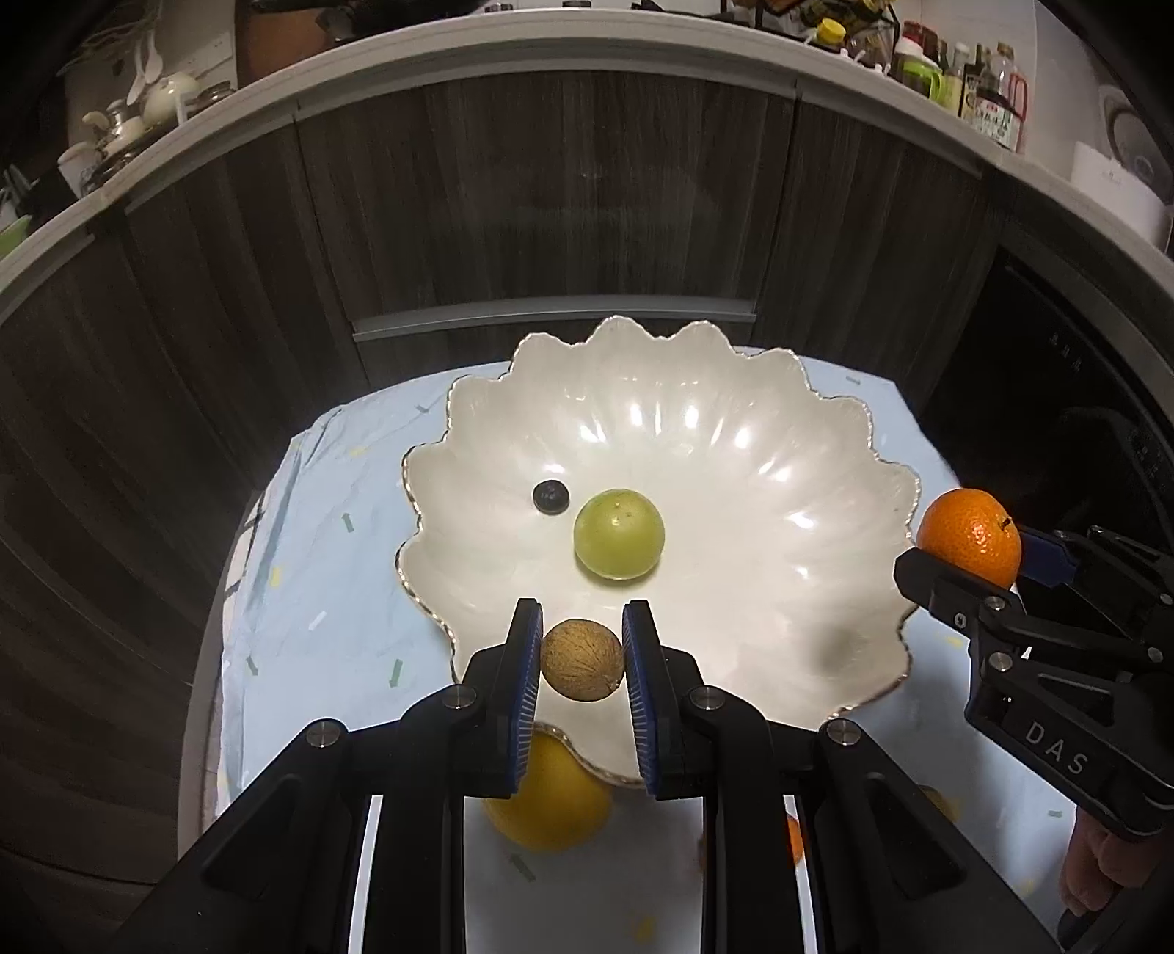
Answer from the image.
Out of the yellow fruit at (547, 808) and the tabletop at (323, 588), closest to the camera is the yellow fruit.
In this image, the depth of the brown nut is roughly 0.104 m.
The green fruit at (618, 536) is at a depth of 0.221 m.
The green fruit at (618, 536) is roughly 0.047 m across.
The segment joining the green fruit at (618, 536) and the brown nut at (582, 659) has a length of 0.120 m.
